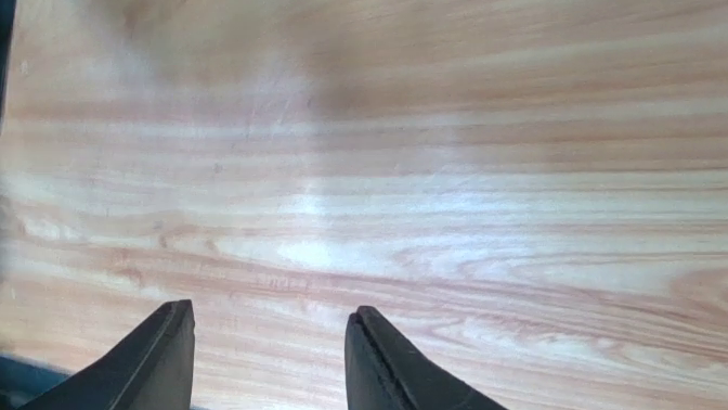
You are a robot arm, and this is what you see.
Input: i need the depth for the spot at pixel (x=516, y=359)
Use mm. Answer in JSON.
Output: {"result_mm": 209}
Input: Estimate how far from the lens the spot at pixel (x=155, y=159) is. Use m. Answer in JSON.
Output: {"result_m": 0.255}
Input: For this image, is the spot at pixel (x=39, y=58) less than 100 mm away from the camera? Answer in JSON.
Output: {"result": false}
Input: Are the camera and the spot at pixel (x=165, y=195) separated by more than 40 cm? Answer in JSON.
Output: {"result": false}
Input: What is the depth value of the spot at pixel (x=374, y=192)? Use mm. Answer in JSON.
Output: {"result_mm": 216}
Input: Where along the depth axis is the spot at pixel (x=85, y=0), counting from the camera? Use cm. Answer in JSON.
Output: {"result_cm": 24.9}
